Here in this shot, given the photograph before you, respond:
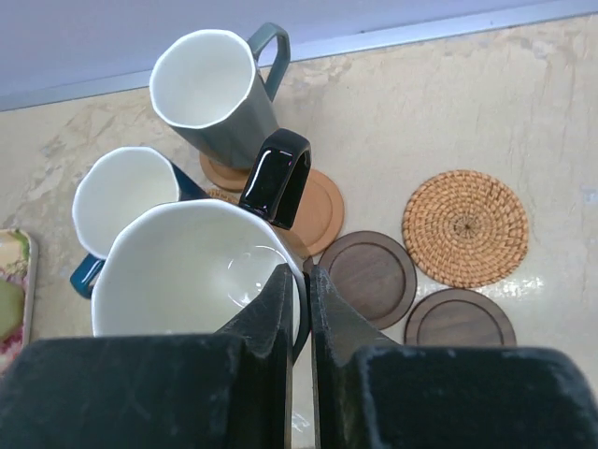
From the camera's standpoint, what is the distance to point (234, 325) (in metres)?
0.086

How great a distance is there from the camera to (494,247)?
12.56 inches

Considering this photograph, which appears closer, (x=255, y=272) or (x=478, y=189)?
(x=255, y=272)

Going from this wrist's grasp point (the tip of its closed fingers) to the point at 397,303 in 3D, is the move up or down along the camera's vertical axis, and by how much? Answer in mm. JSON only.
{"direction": "down", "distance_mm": 46}

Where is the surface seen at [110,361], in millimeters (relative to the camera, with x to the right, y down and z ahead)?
(-18, 12, 33)

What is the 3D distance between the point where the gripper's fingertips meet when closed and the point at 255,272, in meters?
0.022

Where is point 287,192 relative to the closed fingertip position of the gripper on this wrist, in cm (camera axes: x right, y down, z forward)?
(-0.6, -3.3, 0.2)

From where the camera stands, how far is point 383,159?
0.357m

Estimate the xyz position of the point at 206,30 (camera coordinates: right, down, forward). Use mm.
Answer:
(-75, -151, 276)

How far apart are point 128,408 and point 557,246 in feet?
1.210

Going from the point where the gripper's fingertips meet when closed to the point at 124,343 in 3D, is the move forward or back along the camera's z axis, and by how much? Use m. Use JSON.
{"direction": "back", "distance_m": 0.116}

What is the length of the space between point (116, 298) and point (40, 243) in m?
0.338

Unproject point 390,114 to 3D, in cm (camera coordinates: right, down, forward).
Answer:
(8.3, -11.5, 36.6)

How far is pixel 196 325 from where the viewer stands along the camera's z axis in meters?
0.158

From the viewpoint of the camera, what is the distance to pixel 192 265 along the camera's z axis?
0.156 m

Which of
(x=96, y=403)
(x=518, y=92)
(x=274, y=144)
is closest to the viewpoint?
(x=96, y=403)

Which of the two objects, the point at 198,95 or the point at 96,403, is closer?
the point at 96,403

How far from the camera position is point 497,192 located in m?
0.329

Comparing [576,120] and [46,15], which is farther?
[46,15]

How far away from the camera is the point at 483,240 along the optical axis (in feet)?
1.057

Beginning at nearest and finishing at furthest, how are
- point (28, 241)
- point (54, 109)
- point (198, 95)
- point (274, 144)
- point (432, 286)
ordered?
point (274, 144), point (198, 95), point (432, 286), point (28, 241), point (54, 109)

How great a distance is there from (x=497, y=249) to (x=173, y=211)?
0.284m

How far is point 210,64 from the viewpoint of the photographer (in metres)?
0.290

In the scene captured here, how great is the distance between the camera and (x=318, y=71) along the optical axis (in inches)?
15.34

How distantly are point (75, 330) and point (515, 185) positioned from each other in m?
0.451

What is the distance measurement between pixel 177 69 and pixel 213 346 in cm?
30.0

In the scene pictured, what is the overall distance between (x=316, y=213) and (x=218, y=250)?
20.2 centimetres
